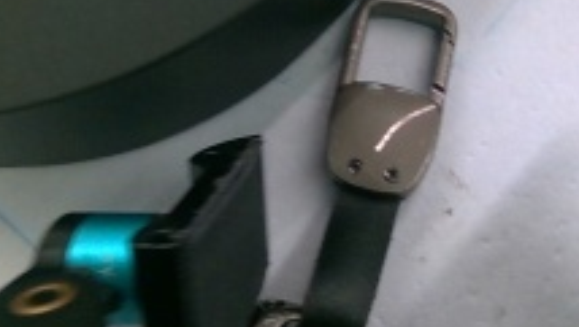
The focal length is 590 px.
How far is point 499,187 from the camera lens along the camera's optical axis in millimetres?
112

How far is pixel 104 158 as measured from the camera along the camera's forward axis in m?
0.121

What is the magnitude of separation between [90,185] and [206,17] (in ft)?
0.133

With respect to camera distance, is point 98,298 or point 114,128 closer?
point 98,298

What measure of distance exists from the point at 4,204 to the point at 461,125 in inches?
3.53

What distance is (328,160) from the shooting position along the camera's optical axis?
10.8 cm

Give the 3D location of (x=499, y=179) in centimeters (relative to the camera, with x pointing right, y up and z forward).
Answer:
(4.2, -0.3, 11.2)

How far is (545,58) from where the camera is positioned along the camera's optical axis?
0.386 feet

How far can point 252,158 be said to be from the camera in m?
0.094

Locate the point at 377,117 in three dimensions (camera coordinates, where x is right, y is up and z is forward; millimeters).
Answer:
(17, 9, 109)

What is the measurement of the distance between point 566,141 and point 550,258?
0.024 meters

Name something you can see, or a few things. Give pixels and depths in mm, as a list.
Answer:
- shiny metal clip [388, 109]: 109 mm
- short black strap [347, 255]: 99 mm
- tray wall [142, 98]: 101 mm

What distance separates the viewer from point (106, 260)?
7.5cm

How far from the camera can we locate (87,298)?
6.5 centimetres

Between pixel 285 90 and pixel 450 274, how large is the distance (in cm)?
4.9

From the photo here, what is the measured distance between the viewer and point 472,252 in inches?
4.30

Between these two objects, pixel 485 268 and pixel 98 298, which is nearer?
pixel 98 298
